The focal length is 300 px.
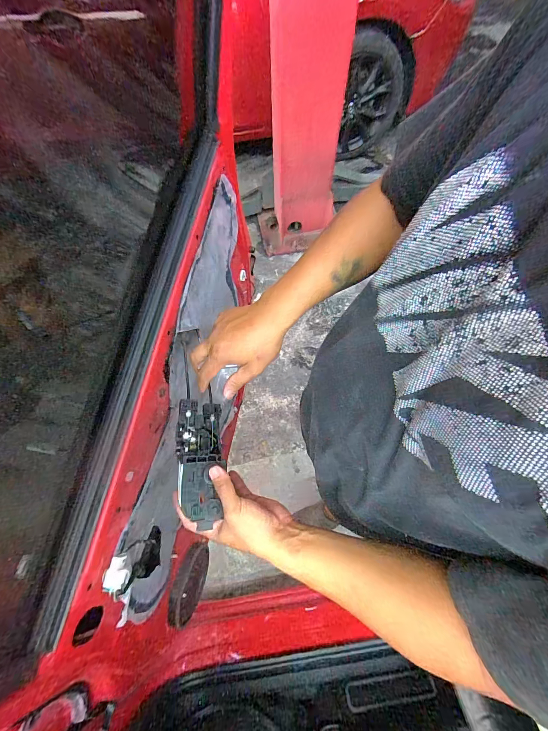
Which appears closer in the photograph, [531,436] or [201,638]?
[531,436]

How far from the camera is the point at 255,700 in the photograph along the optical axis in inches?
30.11

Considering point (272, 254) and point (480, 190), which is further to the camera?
point (272, 254)

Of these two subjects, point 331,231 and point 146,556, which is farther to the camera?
point 146,556

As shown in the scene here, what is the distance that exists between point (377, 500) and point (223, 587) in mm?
1103

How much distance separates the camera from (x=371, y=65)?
1.866 m

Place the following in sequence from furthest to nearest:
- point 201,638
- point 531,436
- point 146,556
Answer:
point 201,638
point 146,556
point 531,436

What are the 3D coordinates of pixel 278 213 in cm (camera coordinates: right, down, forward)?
(2.9, -90.2, 179.9)

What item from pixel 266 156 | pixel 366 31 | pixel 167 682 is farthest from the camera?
pixel 266 156

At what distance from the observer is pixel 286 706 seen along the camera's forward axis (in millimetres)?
765

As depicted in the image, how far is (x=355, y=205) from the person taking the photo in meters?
0.403

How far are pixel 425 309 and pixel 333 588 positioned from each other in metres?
0.310

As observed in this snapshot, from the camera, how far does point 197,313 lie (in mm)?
567

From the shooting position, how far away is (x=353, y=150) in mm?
2288

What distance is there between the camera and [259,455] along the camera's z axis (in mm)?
1338

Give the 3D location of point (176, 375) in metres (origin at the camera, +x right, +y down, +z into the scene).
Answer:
(-0.170, 0.018, 0.528)

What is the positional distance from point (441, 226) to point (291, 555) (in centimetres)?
37.5

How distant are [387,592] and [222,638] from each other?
771 millimetres

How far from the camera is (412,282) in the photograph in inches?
10.27

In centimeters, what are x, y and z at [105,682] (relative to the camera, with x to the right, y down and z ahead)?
(-26.8, 50.2, 48.1)

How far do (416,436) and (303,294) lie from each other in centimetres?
23.5

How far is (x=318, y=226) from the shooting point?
6.589 ft

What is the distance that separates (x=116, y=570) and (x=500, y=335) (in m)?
0.511
